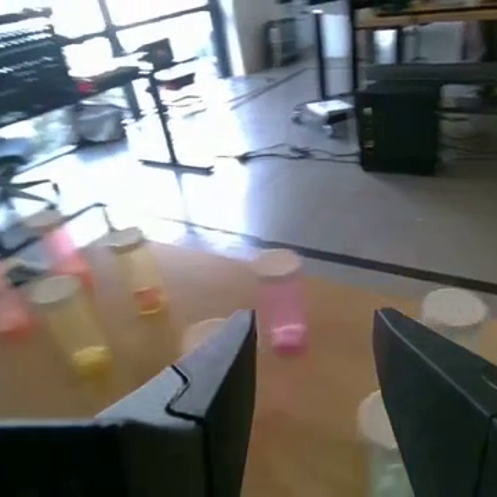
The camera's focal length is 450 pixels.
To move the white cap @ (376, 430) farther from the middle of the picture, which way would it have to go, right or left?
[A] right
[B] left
A
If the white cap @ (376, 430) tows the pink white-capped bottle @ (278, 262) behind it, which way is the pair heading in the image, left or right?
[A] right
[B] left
A
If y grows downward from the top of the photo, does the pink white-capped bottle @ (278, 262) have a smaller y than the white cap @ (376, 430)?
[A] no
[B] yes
B
